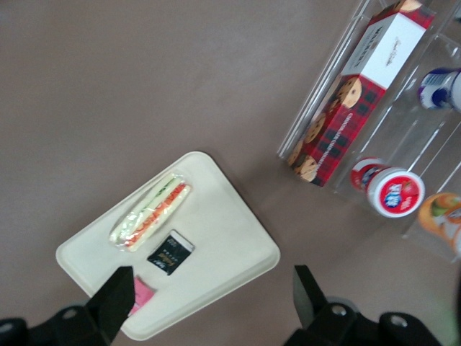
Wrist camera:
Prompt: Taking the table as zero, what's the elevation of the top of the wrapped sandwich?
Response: About 8.2 cm.

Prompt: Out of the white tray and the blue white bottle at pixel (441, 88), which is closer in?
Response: The blue white bottle.

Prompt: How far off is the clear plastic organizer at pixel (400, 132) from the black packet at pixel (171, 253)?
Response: About 43.9 cm.

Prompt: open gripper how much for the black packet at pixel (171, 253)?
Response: About 5.0 cm.

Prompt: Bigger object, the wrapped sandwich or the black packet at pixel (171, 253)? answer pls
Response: The wrapped sandwich.

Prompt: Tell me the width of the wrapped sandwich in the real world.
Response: About 5.5 cm.

